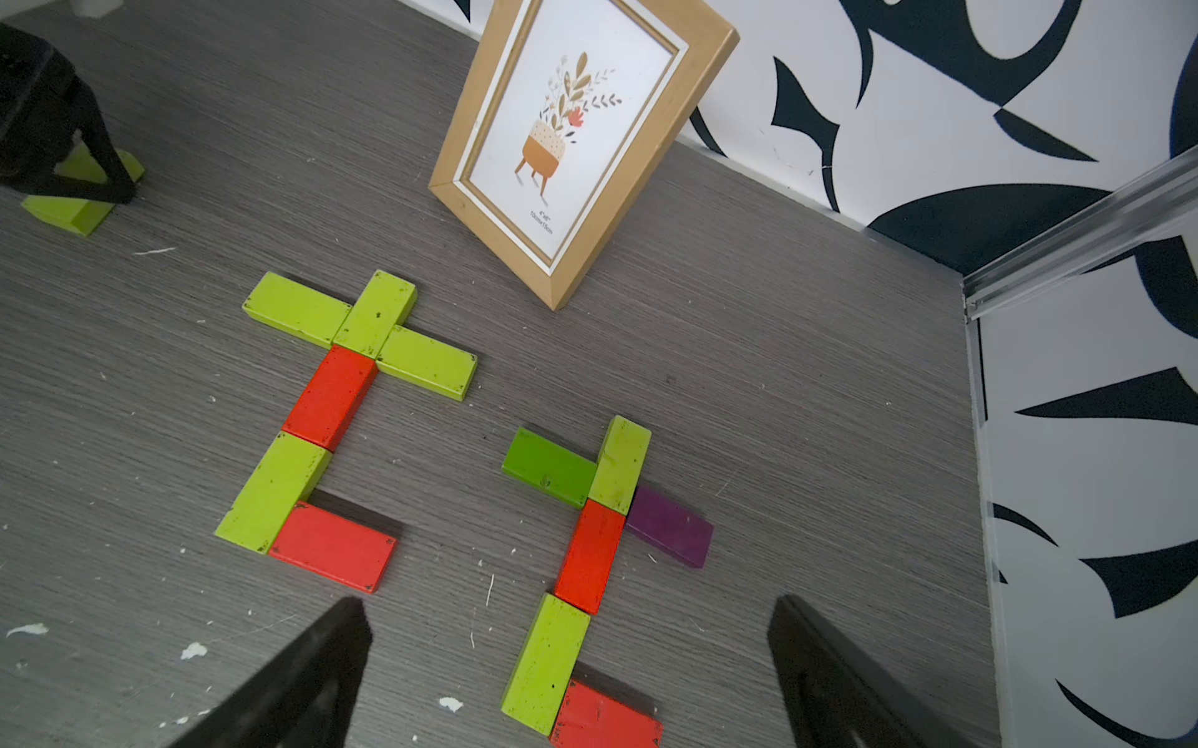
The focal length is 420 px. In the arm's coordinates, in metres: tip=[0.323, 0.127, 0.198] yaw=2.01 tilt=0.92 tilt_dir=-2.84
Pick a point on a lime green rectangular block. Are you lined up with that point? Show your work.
Lime green rectangular block: pixel (380, 310)
Spot straight below the gripper: (523, 598)
Offset right in the picture ≈ -0.111 m
Offset up in the picture ≈ 0.166 m
Picture right, in the arm's axes = (cos(yaw), sin(yaw)) = (cos(2.01), sin(2.01)) = (-0.425, 0.905)
Picture up, in the arm's axes = (-sin(yaw), cos(yaw)) = (-0.905, -0.425)
Move = offset right × picture right + offset up × picture up = -0.111 × (-0.425, 0.905) + 0.166 × (-0.905, -0.425) = (-0.103, -0.171) m
Goal = tip + move = (0.323, 0.127) + (-0.103, -0.171) = (0.220, -0.044) m
Distance to move = √((-0.103)² + (-0.171)²) = 0.200 m
Lined up (within 0.02 m)? 0.200 ≥ 0.02, so no
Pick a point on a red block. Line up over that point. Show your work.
Red block: pixel (322, 543)
Spot straight below the gripper: (523, 598)
Offset right in the picture ≈ -0.116 m
Offset up in the picture ≈ 0.026 m
Picture right, in the arm's axes = (cos(yaw), sin(yaw)) = (cos(2.01), sin(2.01)) = (-0.425, 0.905)
Picture up, in the arm's axes = (-sin(yaw), cos(yaw)) = (-0.905, -0.425)
Move = offset right × picture right + offset up × picture up = -0.116 × (-0.425, 0.905) + 0.026 × (-0.905, -0.425) = (0.026, -0.116) m
Goal = tip + move = (0.323, 0.127) + (0.026, -0.116) = (0.349, 0.011) m
Distance to move = √(0.026² + (-0.116)²) = 0.119 m
Already lined up (within 0.02 m)? 0.119 ≥ 0.02, so no
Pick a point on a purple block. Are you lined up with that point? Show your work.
Purple block: pixel (667, 525)
Spot straight below the gripper: (523, 598)
Offset right in the picture ≈ 0.093 m
Offset up in the picture ≈ 0.043 m
Picture right, in the arm's axes = (cos(yaw), sin(yaw)) = (cos(2.01), sin(2.01)) = (-0.425, 0.905)
Picture up, in the arm's axes = (-sin(yaw), cos(yaw)) = (-0.905, -0.425)
Move = offset right × picture right + offset up × picture up = 0.093 × (-0.425, 0.905) + 0.043 × (-0.905, -0.425) = (-0.078, 0.066) m
Goal = tip + move = (0.323, 0.127) + (-0.078, 0.066) = (0.245, 0.193) m
Distance to move = √((-0.078)² + 0.066²) = 0.102 m
Lined up (within 0.02 m)? 0.102 ≥ 0.02, so no
